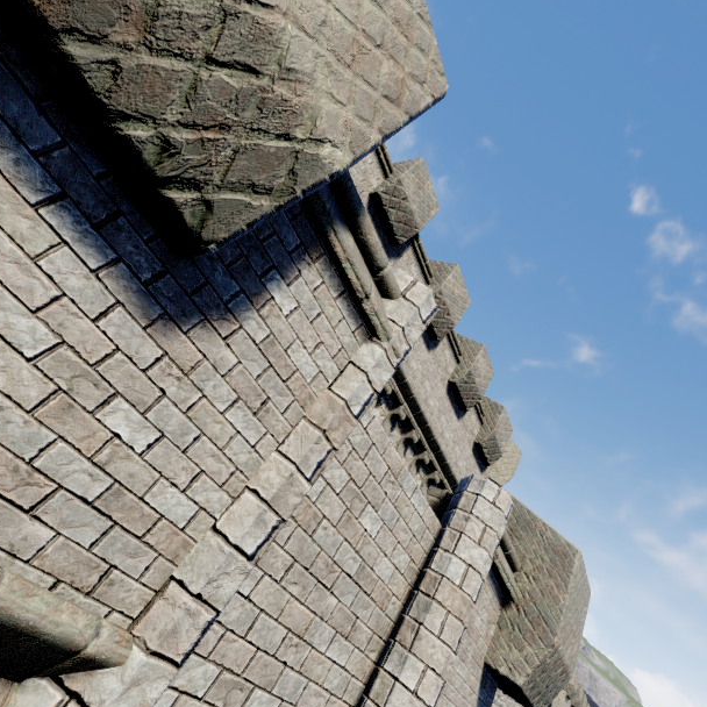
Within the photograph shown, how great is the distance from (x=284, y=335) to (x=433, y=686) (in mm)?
3585

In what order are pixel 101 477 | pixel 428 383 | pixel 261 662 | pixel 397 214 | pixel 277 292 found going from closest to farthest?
pixel 101 477, pixel 277 292, pixel 261 662, pixel 397 214, pixel 428 383

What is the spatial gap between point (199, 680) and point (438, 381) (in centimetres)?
955

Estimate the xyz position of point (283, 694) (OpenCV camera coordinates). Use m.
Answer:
(-0.53, 2.59, 2.85)

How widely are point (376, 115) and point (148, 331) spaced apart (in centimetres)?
144

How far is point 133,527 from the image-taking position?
63.2 inches

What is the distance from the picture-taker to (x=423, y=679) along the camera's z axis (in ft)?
11.3

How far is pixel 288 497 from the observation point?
6.84 feet

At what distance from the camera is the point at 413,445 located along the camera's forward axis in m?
11.1

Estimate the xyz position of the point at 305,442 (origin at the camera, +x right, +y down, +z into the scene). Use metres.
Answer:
(-0.28, 0.51, 2.15)

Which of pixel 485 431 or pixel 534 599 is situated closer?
pixel 534 599

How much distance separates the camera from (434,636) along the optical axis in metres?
3.61

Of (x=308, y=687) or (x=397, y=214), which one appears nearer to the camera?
(x=308, y=687)

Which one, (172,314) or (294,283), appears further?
(294,283)

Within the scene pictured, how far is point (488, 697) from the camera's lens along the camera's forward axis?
4.84 m

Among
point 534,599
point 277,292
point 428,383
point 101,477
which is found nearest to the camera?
point 101,477

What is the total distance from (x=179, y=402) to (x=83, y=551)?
2.17ft

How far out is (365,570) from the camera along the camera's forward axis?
11.3 ft

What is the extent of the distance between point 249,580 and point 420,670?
211 centimetres

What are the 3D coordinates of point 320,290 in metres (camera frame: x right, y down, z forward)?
(-0.20, -0.39, 2.26)

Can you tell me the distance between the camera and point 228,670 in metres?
2.50

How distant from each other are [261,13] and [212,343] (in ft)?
4.30

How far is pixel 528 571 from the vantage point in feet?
16.6
